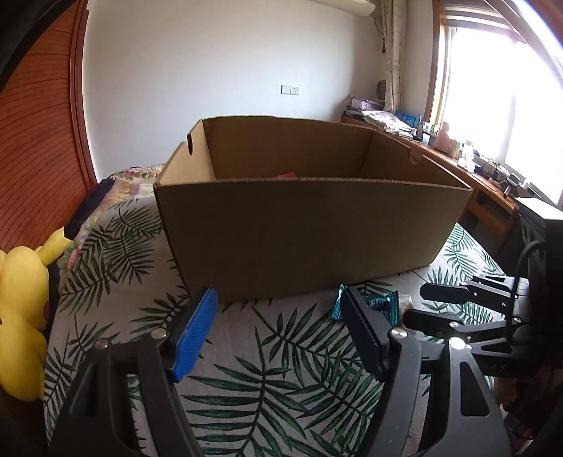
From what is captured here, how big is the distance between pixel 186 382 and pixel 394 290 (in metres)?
0.225

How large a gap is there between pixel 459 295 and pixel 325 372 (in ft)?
0.477

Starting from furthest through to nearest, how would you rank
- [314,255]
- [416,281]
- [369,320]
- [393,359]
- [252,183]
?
[416,281]
[314,255]
[252,183]
[369,320]
[393,359]

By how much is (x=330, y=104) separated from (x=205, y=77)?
1218mm

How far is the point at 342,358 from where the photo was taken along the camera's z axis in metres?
0.154

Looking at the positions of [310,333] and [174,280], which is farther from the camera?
[174,280]

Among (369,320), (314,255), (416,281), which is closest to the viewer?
(369,320)

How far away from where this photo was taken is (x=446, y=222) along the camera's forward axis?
0.191m

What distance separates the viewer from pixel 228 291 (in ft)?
0.577

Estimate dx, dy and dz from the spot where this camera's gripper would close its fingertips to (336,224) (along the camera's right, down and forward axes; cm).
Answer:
(4.0, -4.1, 1.9)

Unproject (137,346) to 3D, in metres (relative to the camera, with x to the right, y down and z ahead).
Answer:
(-0.054, 0.043, 0.060)

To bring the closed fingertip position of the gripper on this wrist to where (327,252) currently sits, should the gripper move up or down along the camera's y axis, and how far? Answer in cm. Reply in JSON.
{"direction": "up", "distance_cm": 2.0}

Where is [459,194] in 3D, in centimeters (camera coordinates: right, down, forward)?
(18.8, -4.1, 16.5)

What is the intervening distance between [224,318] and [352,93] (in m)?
2.375

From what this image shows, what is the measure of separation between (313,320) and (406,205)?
128mm

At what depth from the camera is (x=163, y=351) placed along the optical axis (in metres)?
0.065

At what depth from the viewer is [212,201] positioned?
0.117 m

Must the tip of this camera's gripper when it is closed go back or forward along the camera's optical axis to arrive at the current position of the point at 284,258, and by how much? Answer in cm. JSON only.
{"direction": "forward", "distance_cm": 3.1}

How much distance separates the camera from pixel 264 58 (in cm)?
141.2

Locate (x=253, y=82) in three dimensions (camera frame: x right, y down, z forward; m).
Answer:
(-0.234, -1.314, 1.545)

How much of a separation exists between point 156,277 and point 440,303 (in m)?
0.327

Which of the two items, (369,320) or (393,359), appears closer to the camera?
(393,359)

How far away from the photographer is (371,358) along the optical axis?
67mm

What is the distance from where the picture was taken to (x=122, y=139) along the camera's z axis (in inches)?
56.53

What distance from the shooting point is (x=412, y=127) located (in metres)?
1.415

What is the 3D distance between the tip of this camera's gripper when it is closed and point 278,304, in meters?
0.071

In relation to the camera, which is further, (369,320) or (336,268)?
(336,268)
